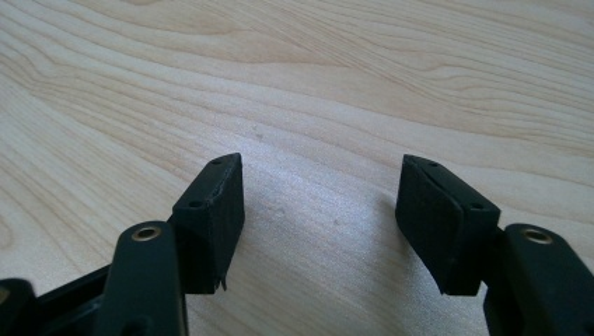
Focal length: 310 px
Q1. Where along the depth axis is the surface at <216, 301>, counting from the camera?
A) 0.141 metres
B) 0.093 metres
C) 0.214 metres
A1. B

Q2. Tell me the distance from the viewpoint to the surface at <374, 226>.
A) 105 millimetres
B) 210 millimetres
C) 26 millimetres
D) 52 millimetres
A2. A

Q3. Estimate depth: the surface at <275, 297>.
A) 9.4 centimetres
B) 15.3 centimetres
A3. A

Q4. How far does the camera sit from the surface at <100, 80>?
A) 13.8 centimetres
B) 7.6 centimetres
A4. A

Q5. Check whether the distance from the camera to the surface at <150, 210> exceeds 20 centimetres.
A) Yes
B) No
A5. B

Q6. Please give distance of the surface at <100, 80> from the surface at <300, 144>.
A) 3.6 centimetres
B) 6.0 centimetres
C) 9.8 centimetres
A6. C

